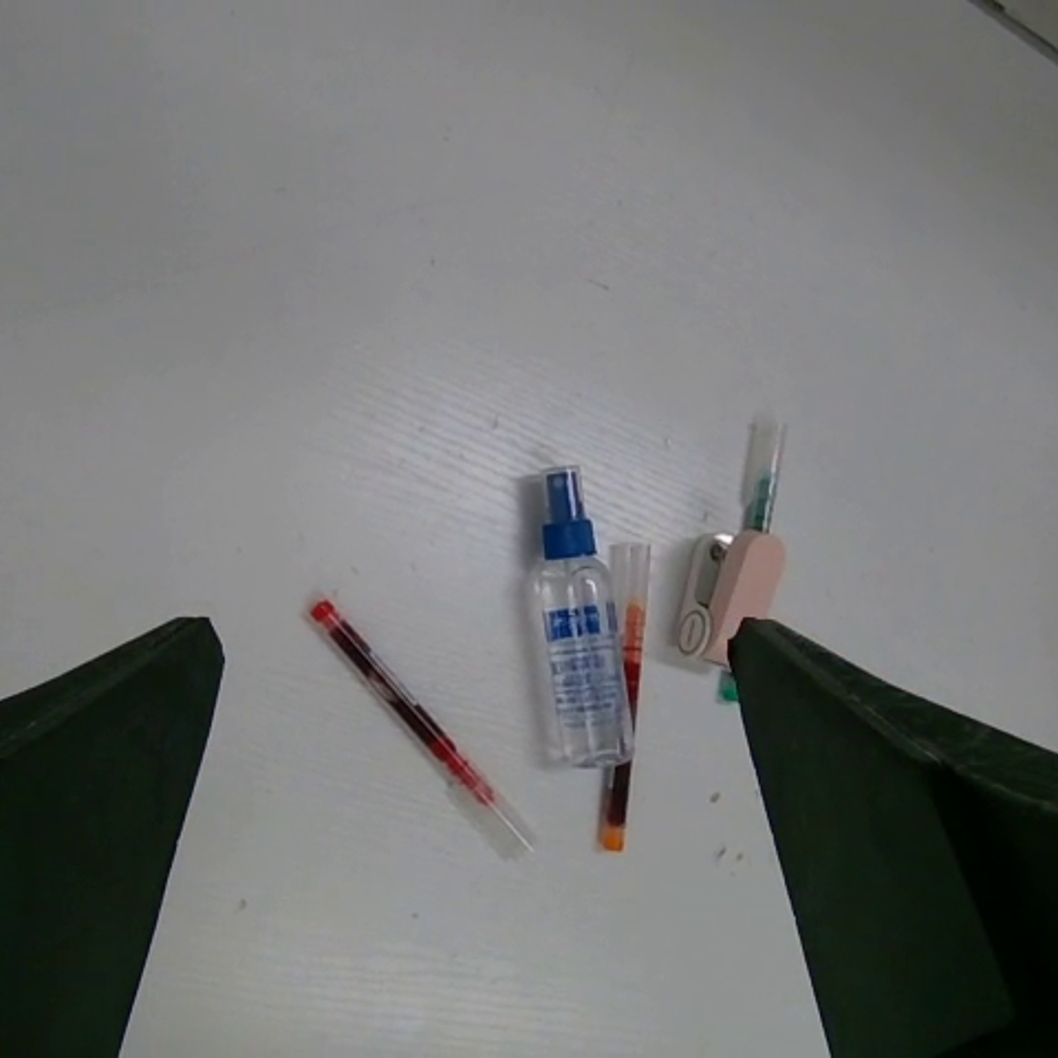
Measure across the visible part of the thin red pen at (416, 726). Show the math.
Actual span ≈ 14.4 cm
Endpoints: (313, 605), (523, 851)
Span in pixels = sqrt((523 - 313)^2 + (851 - 605)^2) = 323 px
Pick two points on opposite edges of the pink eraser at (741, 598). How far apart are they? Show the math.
Actual span ≈ 6.1 cm
Endpoints: (720, 661), (763, 534)
Span in pixels = sqrt((763 - 720)^2 + (661 - 534)^2) = 134 px
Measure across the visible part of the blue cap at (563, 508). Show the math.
Actual span ≈ 3.9 cm
Endpoints: (558, 467), (571, 557)
Span in pixels = sqrt((571 - 558)^2 + (557 - 467)^2) = 91 px
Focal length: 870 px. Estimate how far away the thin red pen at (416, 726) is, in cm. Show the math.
Depth = focal length * actual span / span in pixels = 870 * 14.4 / 323 = 38.8 cm
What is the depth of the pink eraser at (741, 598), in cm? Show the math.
Depth = focal length * actual span / span in pixels = 870 * 6.1 / 134 = 39.6 cm
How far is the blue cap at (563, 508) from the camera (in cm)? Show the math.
Depth = focal length * actual span / span in pixels = 870 * 3.9 / 91 = 37.3 cm
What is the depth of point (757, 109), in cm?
45.0
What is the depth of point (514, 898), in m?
0.379
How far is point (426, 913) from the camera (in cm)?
36.4
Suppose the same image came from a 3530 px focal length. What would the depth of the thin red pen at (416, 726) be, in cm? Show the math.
Depth = focal length * actual span / span in pixels = 3530 * 14.4 / 323 = 157.4 cm
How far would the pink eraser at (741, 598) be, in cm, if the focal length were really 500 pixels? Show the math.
Depth = focal length * actual span / span in pixels = 500 * 6.1 / 134 = 22.8 cm
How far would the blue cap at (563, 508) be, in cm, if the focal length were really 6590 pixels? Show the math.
Depth = focal length * actual span / span in pixels = 6590 * 3.9 / 91 = 282.4 cm
